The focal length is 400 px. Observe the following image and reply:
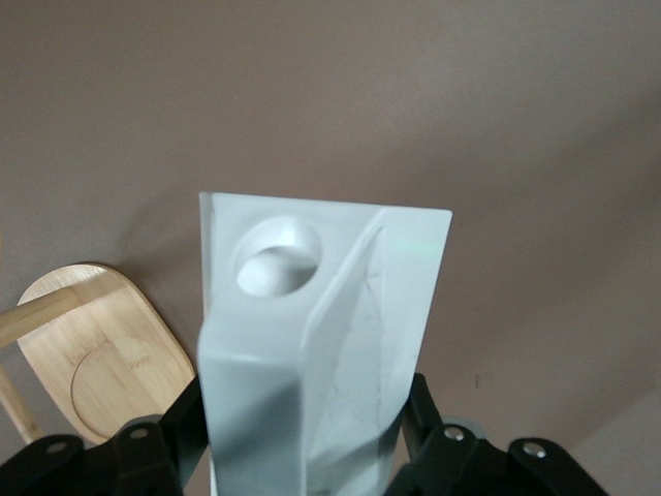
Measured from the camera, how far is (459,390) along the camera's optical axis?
0.523 metres

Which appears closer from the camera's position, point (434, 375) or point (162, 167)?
point (162, 167)

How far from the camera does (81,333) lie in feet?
1.376

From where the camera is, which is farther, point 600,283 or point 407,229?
point 600,283

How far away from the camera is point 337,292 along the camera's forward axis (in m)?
0.124

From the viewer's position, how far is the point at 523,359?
53.6cm

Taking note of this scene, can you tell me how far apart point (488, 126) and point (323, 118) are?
20.5 cm

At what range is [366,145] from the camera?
466mm

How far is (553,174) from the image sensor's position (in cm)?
51.4

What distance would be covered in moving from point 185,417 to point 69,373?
1.264ft

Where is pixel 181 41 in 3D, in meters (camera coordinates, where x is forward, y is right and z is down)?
(0.418, -0.161, -0.222)

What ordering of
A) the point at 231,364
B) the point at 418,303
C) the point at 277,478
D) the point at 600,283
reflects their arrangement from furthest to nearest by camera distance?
the point at 600,283, the point at 418,303, the point at 277,478, the point at 231,364

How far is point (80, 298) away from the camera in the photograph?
0.415m

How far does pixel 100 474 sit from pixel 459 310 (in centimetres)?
46.4

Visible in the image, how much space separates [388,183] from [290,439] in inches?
15.28

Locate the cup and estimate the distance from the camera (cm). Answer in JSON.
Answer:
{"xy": [321, 309], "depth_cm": 11.8}

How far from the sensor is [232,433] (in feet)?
0.399

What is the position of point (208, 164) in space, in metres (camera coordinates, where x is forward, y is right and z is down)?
(0.436, -0.137, -0.096)
